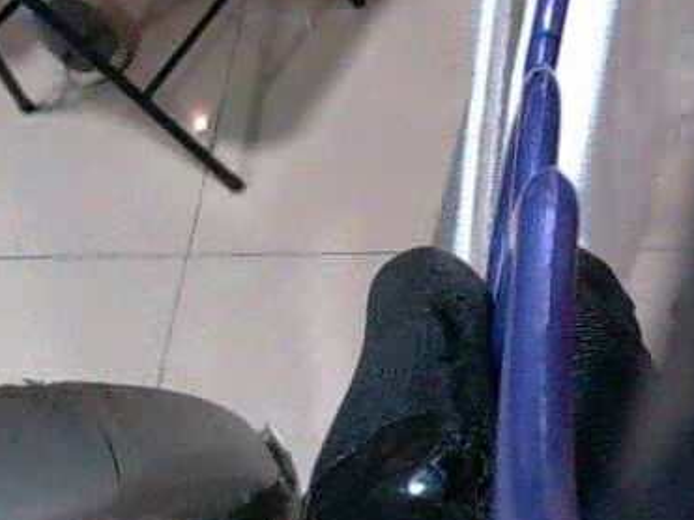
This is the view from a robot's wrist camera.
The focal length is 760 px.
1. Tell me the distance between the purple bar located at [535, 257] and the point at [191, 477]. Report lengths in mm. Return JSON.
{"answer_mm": 418}
